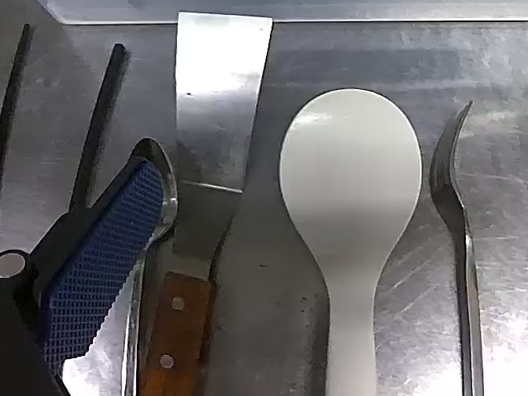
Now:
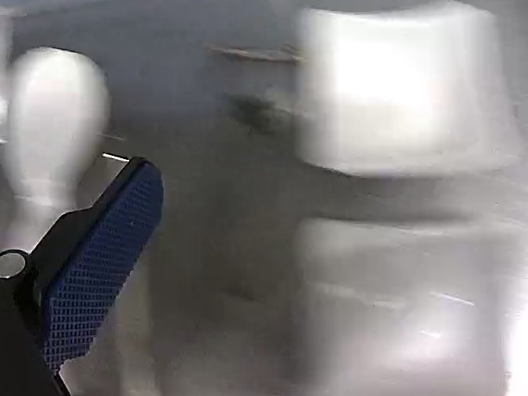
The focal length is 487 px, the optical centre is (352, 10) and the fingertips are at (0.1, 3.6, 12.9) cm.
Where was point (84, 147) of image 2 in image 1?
[404, 213]
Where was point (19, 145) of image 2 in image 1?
[284, 201]
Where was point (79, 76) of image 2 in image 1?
[392, 125]
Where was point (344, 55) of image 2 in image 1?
out of view
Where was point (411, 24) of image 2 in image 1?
out of view
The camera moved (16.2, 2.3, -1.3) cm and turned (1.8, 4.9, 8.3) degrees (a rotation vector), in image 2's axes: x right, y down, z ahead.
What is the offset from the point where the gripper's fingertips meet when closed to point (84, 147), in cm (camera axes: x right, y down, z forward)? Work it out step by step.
Match in image 1: (404, 213)
Lens distortion: too large to triangulate
Depth ~ 22.4 cm
Right of the camera ~ -14.3 cm
Down from the camera ~ 7.3 cm
From the fingertips = (right, down, depth) - fingertips = (-14.3, 7.3, 22.4) - (0.1, 3.6, 12.9) = (-14.4, 3.7, 9.5) cm
Between the fingers? no
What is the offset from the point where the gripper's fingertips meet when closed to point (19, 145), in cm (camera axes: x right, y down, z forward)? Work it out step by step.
Match in image 1: (284, 201)
Lens distortion: too large to triangulate
Depth ~ 22.5 cm
Right of the camera ~ -19.3 cm
Down from the camera ~ 7.8 cm
From the fingertips = (right, down, depth) - fingertips = (-19.3, 7.8, 22.5) - (0.1, 3.6, 12.9) = (-19.4, 4.2, 9.6) cm
Between the fingers? no
